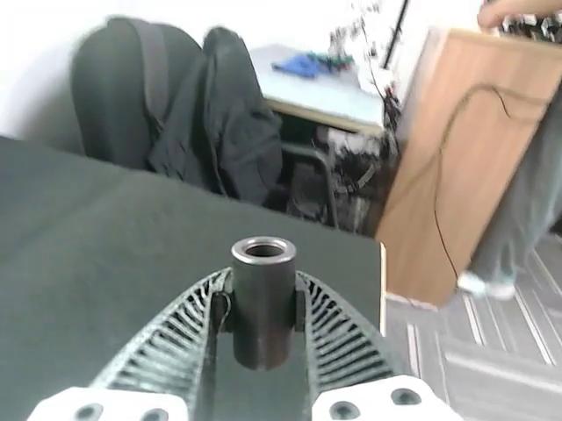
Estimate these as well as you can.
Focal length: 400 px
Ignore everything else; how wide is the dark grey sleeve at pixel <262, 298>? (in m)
0.019 m
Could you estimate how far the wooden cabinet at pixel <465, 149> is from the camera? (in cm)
106.4 cm
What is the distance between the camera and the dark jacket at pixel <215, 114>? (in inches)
31.2 in
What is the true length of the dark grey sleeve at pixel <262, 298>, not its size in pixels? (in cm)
4.1 cm
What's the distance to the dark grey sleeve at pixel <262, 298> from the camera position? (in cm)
11.6 cm
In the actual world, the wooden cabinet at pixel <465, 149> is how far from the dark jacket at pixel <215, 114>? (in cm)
68.2 cm
